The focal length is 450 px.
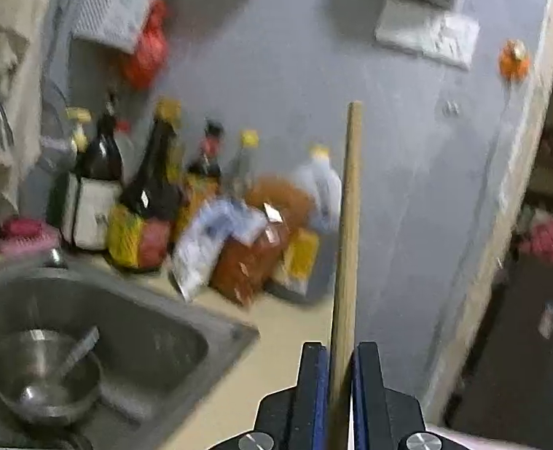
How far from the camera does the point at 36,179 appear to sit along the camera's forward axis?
0.66 meters

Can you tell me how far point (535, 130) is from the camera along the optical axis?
2.256 ft

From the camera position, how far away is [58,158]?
660 mm

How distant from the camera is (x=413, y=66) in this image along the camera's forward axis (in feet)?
2.31

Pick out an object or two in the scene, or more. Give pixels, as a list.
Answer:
- brown wooden chopstick (342, 261)

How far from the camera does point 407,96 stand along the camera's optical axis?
2.348 feet

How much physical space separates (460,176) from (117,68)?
64.5 centimetres

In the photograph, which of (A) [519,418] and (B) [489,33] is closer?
(B) [489,33]

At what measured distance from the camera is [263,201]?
703 millimetres

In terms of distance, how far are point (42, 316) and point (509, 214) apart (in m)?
0.78

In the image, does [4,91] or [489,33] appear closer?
[4,91]

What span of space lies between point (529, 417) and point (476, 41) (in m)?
1.03

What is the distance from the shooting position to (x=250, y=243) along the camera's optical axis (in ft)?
2.18

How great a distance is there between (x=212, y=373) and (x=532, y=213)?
1792mm

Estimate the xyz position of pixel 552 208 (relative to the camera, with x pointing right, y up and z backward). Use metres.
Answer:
(1.268, 0.085, -1.785)

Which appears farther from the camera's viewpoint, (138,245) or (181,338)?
(138,245)

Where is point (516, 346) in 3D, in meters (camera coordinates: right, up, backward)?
(0.766, -0.392, -1.251)

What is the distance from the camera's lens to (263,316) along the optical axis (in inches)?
25.07
